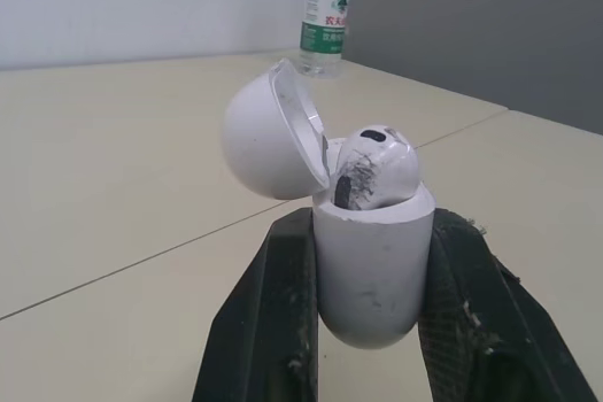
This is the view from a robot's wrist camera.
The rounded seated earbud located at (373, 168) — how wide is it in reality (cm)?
1.3

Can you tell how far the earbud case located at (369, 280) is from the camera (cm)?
7.2

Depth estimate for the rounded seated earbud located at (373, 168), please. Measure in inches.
2.7

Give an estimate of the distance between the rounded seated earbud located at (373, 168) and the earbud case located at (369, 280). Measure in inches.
0.7

